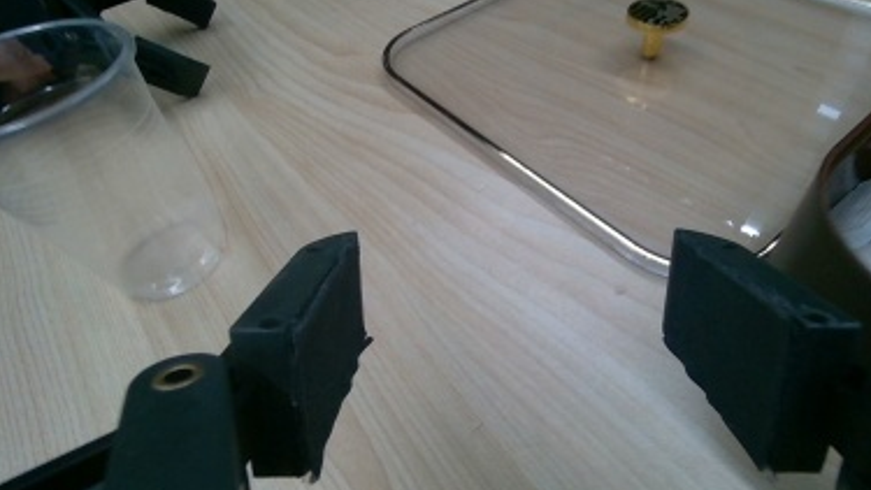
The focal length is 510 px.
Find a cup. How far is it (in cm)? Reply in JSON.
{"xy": [89, 173], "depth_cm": 16.1}
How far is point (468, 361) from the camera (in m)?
0.182
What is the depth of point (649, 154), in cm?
24.3
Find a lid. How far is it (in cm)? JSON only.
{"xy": [672, 126], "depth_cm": 25.5}
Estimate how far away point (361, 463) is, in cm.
16.2
